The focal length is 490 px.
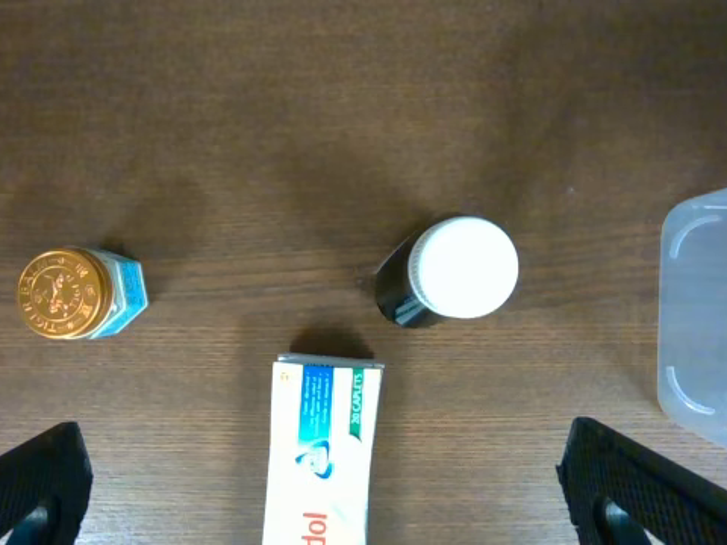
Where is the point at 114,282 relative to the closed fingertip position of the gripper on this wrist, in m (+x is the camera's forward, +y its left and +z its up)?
(0.118, 0.104, 0.030)

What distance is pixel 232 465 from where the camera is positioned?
252mm

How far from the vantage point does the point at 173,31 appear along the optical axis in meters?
0.256

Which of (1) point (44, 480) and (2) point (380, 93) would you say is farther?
(2) point (380, 93)

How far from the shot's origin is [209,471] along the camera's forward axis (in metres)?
0.251

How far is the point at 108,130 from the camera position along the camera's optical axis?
0.254 meters

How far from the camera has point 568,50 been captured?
26.0cm

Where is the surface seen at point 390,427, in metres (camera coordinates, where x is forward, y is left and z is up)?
(0.254, -0.013, -0.080)

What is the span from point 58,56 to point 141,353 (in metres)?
0.167

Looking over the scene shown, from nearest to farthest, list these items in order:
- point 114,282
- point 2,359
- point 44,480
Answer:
point 44,480 < point 114,282 < point 2,359

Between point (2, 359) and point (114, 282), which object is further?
point (2, 359)

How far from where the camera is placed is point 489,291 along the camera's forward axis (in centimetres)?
14.2

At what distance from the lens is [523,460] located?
0.255 metres

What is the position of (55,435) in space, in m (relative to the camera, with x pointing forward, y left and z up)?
(0.083, 0.055, -0.029)

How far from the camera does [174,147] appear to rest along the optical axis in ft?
0.835

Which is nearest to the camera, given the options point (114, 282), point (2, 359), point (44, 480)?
point (44, 480)

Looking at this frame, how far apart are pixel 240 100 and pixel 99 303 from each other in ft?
0.415

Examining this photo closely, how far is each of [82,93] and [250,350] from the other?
6.52 inches

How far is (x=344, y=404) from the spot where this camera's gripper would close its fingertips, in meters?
0.130

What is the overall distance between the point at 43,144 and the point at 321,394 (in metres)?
0.200

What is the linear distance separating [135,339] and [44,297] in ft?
0.196

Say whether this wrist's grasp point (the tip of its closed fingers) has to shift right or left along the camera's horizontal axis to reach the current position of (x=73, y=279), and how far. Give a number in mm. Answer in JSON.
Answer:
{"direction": "left", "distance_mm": 116}

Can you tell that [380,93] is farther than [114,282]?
Yes

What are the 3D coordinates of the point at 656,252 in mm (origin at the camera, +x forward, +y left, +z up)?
(259, -148, 10)

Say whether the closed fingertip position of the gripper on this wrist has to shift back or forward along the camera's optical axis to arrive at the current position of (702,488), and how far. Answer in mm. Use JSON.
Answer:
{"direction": "back", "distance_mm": 26}

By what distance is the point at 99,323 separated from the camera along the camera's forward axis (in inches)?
8.12

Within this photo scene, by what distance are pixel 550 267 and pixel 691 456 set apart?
0.119 m
